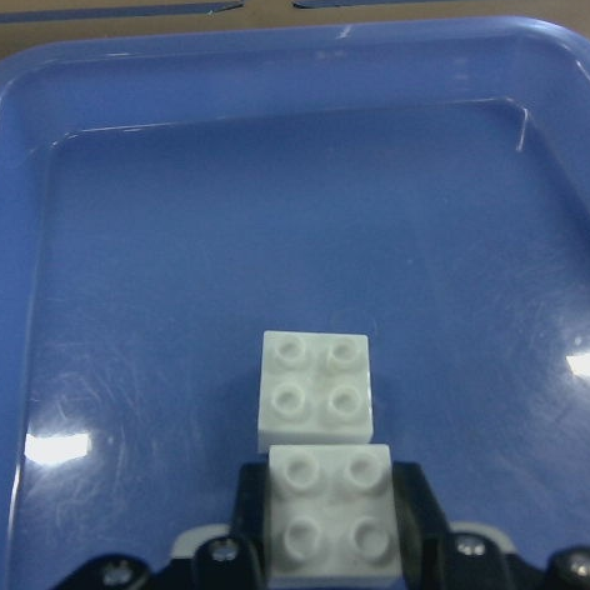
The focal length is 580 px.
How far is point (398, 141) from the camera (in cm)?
25.8
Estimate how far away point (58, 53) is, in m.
0.24
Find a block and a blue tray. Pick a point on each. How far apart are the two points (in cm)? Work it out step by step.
Block: at (314, 374), depth ≈ 16.9 cm
Blue tray: at (453, 190), depth ≈ 24.2 cm
Gap across the image ≈ 9.0 cm
Depth gap = 24.2 − 16.9 = 7.3 cm
Straight-line distance = √(gap across the image² + depth gap²) = √(9.0² + 7.3²) = 11.6 cm
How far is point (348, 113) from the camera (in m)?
0.27
